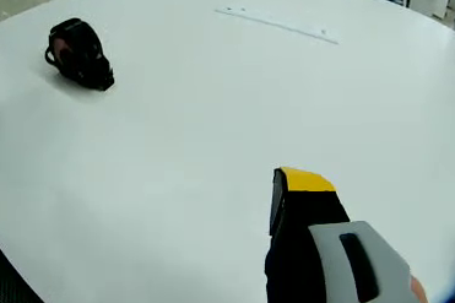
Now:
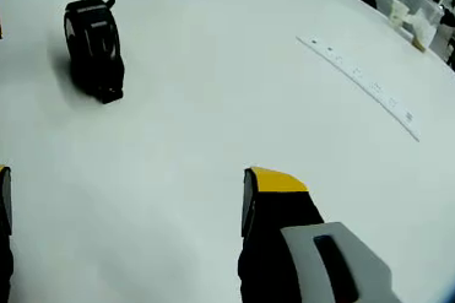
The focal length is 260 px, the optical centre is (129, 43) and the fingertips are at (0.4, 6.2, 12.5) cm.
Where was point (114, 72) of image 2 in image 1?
[104, 67]
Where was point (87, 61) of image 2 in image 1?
[85, 64]
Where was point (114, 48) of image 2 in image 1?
[98, 50]
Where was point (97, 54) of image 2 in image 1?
[90, 57]
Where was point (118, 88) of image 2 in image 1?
[110, 76]
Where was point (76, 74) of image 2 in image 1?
[72, 79]
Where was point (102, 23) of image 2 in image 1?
[88, 32]
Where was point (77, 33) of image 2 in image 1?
[71, 46]
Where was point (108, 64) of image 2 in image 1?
[98, 62]
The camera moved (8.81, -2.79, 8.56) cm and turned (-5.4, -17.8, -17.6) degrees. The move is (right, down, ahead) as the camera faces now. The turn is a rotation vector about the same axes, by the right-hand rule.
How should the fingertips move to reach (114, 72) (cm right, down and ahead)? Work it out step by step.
Same point in image 1: (104, 67)
Lens distortion: small
With the camera's turn undone = (104, 67) rotated by (5.4, 17.8, 17.6) degrees = (182, 47)
Disparity in x = 182 - 114 = 68 px
Pixels from centre = 182 - 129 = 53 px
Depth = (focal length * move right - pixels from centre * move ahead) / disparity = (260 * 8.81 - 53 * 8.56) / 68 = (2290.6 - 453.68) / 68 = 1836.92 / 68 = 27.0 cm
Right of the camera = (x - centre x) * depth / focal length = (114 - 129) * 27.0 / 260 = -1.6 cm
Down from the camera = (y - centre y) * depth / focal length = (72 - 43) * 27.0 / 260 = 3.0 cm
From the fingertips = (right, down, depth) - fingertips = (-1.6, 3.0, 27.0) - (0.4, 6.2, 12.5) = (-2.0, -3.2, 14.5) cm
Is that point where the fingertips would close? no
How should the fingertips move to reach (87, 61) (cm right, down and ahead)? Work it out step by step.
Same point in image 1: (85, 64)
Lens distortion: small
With the camera's turn undone = (85, 64) rotated by (5.4, 17.8, 17.6) degrees = (165, 38)
Disparity in x = 165 - 87 = 78 px
Pixels from centre = 165 - 129 = 36 px
Depth = (focal length * move right - pixels from centre * move ahead) / disparity = (260 * 8.81 - 36 * 8.56) / 78 = (2290.6 - 308.16) / 78 = 1982.44 / 78 = 25.4 cm
Right of the camera = (x - centre x) * depth / focal length = (87 - 129) * 25.4 / 260 = -4.1 cm
Down from the camera = (y - centre y) * depth / focal length = (61 - 43) * 25.4 / 260 = 1.8 cm
From the fingertips = (right, down, depth) - fingertips = (-4.1, 1.8, 25.4) - (0.4, 6.2, 12.5) = (-4.5, -4.4, 12.9) cm
Is that point where the fingertips would close? no
